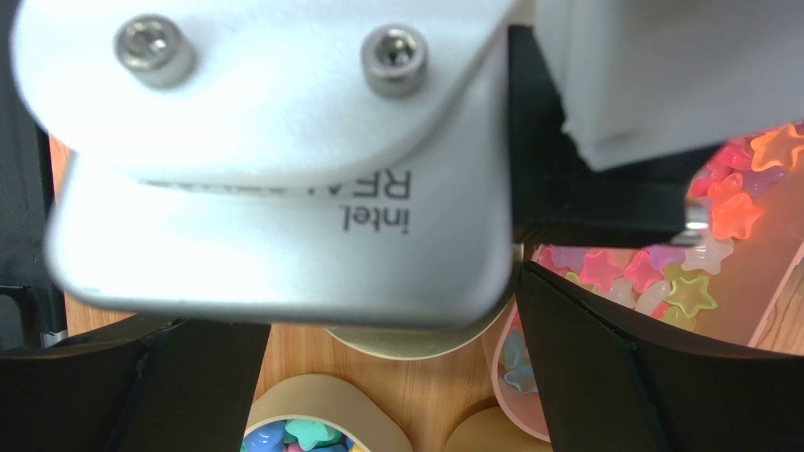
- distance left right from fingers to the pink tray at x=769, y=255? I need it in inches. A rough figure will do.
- 7 inches right, roughly.
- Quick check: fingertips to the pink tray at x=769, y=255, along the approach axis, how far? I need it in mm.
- 35 millimetres along the approach axis.
